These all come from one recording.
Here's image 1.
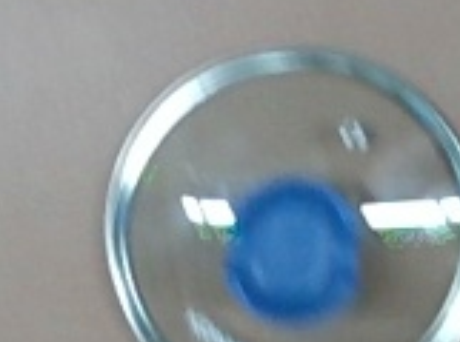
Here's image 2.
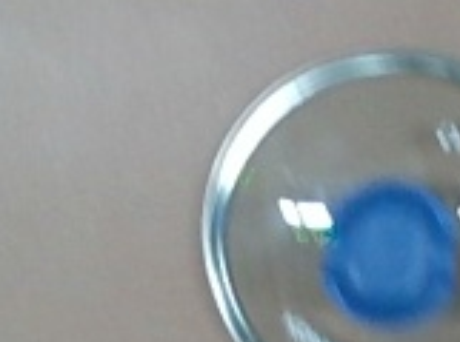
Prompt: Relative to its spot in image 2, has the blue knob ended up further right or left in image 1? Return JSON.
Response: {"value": "left"}

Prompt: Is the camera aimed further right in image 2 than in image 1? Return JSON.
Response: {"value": "no"}

